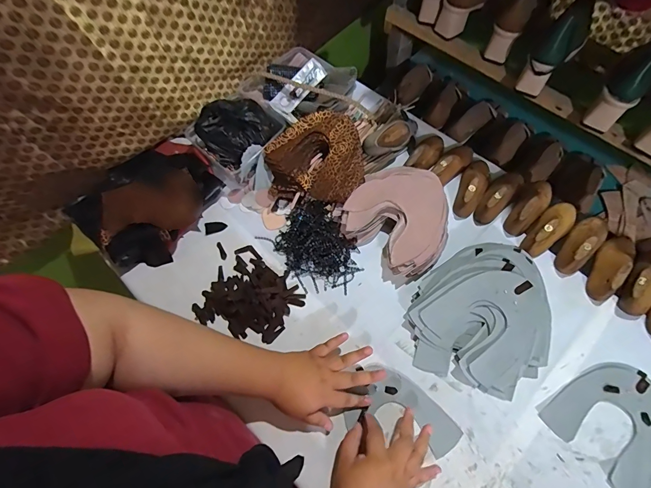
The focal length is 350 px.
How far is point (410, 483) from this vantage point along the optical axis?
479 millimetres

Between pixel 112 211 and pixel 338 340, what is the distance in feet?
1.69

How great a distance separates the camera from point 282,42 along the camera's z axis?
85.9cm

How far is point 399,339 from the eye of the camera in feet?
1.95

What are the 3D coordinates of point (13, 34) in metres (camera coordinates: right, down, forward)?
(-0.443, -0.297, 0.496)

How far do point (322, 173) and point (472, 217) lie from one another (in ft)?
1.02

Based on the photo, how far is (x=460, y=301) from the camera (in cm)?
57.4

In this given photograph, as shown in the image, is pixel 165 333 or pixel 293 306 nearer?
pixel 165 333

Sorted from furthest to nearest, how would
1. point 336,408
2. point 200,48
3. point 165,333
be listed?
point 200,48 → point 336,408 → point 165,333

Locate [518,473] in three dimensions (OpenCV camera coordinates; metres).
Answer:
(0.280, 0.334, 0.509)

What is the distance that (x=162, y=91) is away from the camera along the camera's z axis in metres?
0.71

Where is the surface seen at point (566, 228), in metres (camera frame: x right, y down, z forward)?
(0.443, -0.029, 0.644)

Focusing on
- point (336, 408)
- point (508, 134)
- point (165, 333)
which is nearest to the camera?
point (165, 333)

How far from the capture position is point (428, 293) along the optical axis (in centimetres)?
58.5

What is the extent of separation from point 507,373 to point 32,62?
2.854 ft

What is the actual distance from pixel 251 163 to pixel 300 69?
0.27 metres

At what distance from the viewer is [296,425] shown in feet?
1.77

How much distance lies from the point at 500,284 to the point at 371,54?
1.02 m

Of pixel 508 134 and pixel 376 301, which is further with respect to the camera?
pixel 508 134

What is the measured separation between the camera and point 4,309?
0.27 metres

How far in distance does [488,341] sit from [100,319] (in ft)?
1.73

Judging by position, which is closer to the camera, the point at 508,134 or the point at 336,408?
the point at 336,408

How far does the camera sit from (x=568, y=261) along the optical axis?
2.015ft
